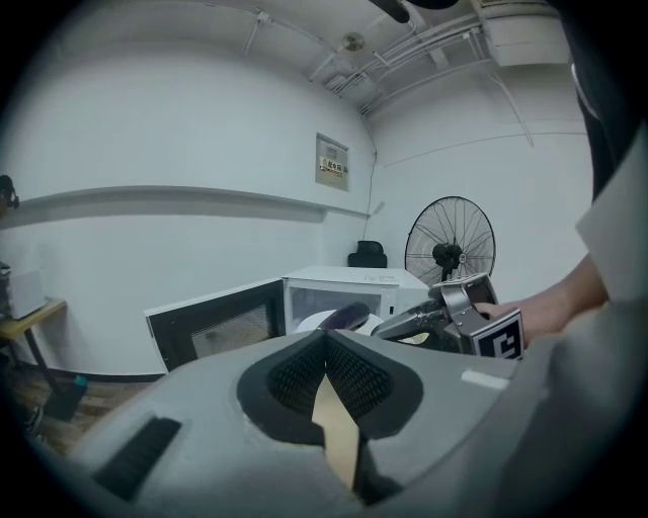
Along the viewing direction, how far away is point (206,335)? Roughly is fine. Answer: Roughly 10 inches.
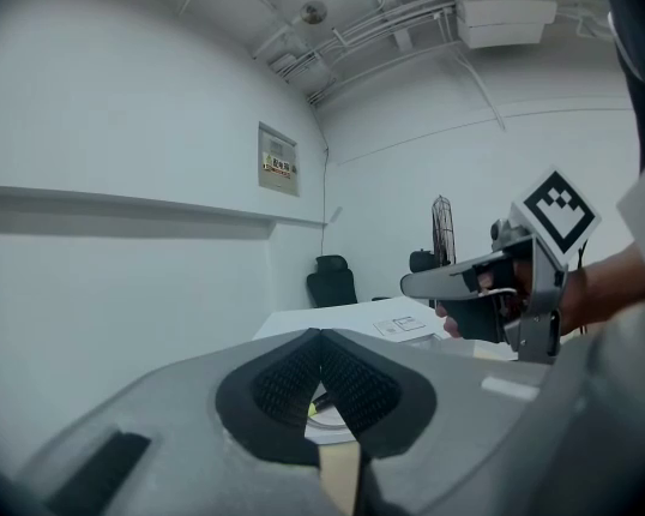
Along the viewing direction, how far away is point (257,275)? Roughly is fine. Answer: Roughly 49 inches.
